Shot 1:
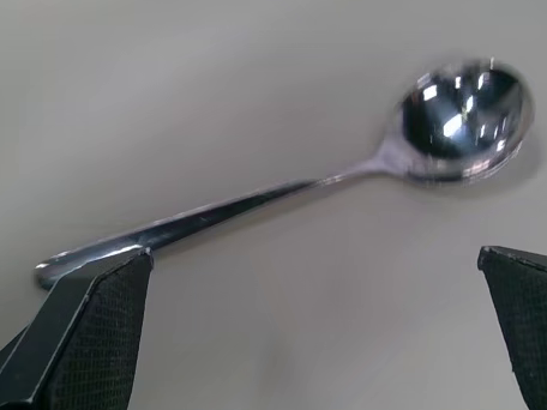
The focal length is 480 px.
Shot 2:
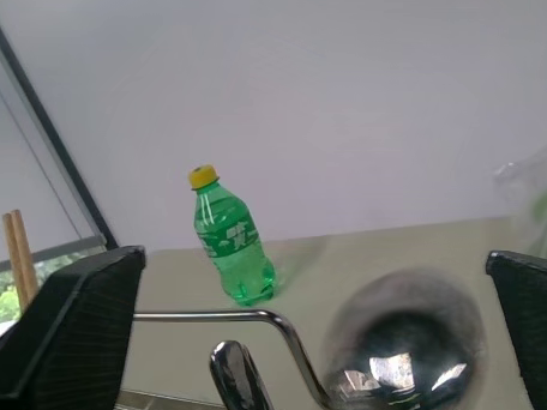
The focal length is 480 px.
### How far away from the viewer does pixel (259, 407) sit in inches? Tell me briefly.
About 5.6 in.

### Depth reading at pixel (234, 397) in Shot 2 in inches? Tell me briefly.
Close to 5.4 in.

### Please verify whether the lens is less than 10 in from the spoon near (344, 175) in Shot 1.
yes

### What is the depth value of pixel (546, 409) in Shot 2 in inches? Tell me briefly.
About 3.2 in.

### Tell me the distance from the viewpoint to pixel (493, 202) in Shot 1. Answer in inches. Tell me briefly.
I'd estimate 6.9 in.

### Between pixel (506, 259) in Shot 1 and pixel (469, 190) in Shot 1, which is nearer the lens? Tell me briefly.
I'd say pixel (506, 259) in Shot 1.

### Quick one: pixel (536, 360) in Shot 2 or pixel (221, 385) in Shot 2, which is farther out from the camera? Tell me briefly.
My answer is pixel (221, 385) in Shot 2.

